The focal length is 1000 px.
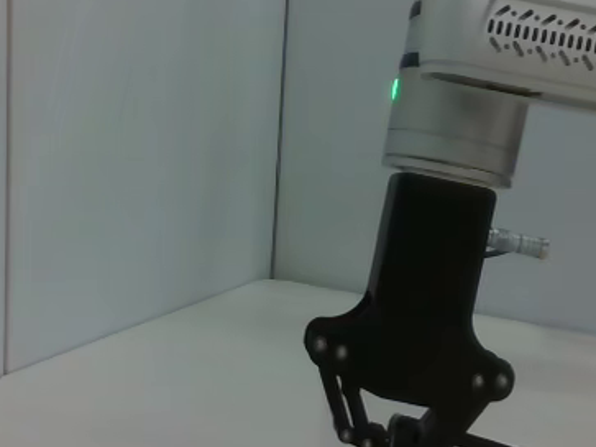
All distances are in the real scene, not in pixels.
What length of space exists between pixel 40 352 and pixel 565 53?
453 mm

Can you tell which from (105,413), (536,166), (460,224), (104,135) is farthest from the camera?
(536,166)

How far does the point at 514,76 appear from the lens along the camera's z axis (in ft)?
1.19

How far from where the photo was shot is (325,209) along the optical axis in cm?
98.2

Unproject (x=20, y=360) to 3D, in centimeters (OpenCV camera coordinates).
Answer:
(-18.8, 9.3, 67.0)

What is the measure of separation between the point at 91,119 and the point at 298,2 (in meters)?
0.33

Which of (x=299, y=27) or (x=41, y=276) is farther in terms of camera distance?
(x=299, y=27)

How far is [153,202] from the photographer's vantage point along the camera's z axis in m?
0.80

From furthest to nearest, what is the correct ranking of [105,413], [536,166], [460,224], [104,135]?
[536,166]
[104,135]
[105,413]
[460,224]

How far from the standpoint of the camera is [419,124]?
40.1 cm

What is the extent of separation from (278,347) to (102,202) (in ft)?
0.58

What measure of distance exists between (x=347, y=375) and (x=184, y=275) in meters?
0.46

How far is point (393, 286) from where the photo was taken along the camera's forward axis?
407 mm

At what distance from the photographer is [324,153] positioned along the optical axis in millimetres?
977

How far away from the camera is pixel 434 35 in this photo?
373mm

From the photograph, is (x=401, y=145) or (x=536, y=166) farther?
(x=536, y=166)

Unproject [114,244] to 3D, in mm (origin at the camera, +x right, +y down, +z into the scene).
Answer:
(-140, 16, 753)

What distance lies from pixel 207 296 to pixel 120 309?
14.0cm

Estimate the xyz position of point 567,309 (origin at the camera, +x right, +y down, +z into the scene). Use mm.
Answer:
(234, 75, 892)

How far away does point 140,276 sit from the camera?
793 mm

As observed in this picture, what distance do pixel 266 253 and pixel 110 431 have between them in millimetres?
434

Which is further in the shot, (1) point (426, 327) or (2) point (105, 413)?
(2) point (105, 413)

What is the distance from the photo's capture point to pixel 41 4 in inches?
25.42
